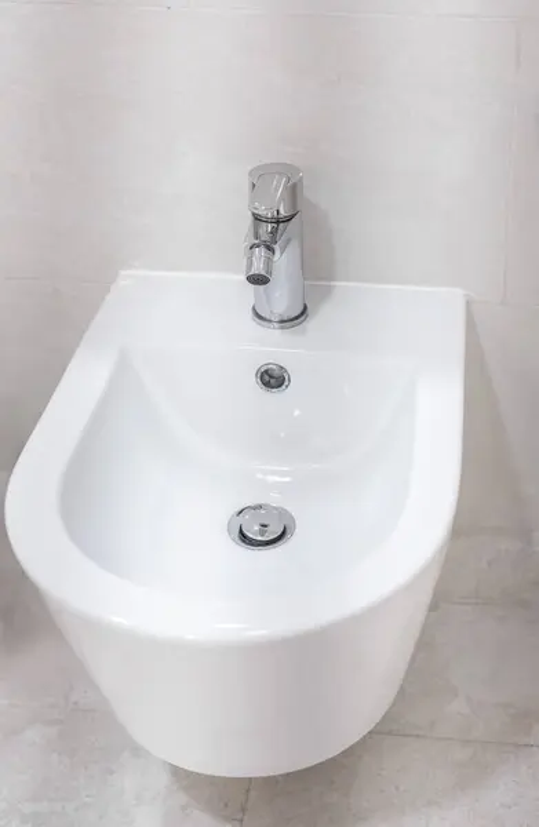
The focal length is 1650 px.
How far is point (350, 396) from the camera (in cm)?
150.0
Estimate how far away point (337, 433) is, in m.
1.527
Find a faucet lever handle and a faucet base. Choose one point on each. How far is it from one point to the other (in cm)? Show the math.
Faucet lever handle: pixel (276, 192), depth: about 144.4 cm
Faucet base: pixel (283, 323), depth: about 152.0 cm
Offset across the image: about 11.0 cm
Depth offset = 152.0 - 144.4 = 7.6 cm
Total distance = sqrt(offset across the image^2 + depth offset^2) = sqrt(11.0^2 + 7.6^2) = 13.4 cm
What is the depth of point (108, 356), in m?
1.490
